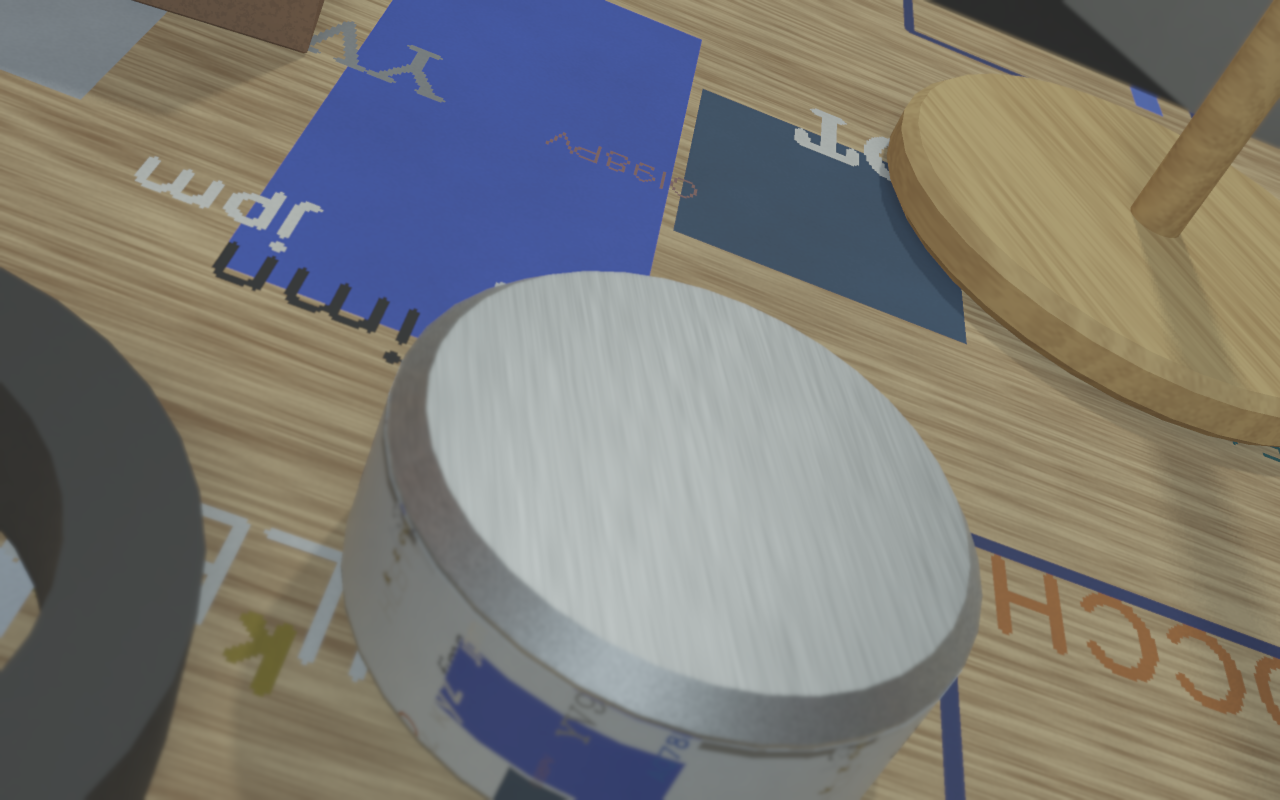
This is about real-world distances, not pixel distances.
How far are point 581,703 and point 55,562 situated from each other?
0.208ft

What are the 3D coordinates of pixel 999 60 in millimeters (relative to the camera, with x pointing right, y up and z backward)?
(110, 104, -438)

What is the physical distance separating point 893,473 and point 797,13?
0.786 feet

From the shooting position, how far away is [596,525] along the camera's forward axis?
0.568 ft

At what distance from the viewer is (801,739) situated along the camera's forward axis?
0.539 feet

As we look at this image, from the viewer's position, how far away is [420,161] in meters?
0.283

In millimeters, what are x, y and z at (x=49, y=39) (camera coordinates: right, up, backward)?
(-111, 68, -269)

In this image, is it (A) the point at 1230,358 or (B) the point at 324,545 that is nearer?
(B) the point at 324,545

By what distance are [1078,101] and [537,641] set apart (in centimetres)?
29.2

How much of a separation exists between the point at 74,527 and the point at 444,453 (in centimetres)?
4.2

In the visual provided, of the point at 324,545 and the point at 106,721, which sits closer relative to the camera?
the point at 106,721

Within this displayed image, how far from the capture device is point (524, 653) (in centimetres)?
16.1

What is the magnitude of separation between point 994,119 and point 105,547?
27.0cm

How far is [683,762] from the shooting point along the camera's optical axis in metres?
0.164

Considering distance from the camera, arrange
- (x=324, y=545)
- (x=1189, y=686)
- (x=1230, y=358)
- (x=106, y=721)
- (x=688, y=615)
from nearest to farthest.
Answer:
(x=106, y=721)
(x=688, y=615)
(x=324, y=545)
(x=1189, y=686)
(x=1230, y=358)

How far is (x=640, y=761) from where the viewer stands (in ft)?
0.539

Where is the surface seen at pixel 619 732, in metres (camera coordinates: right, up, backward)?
(-0.002, -0.038, -0.162)

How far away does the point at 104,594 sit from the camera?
0.155 meters

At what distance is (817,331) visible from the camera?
0.289 meters

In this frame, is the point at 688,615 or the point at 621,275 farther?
the point at 621,275

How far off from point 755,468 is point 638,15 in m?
0.209

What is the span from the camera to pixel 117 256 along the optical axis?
23.2cm

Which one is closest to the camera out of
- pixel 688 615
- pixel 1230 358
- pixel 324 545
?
pixel 688 615
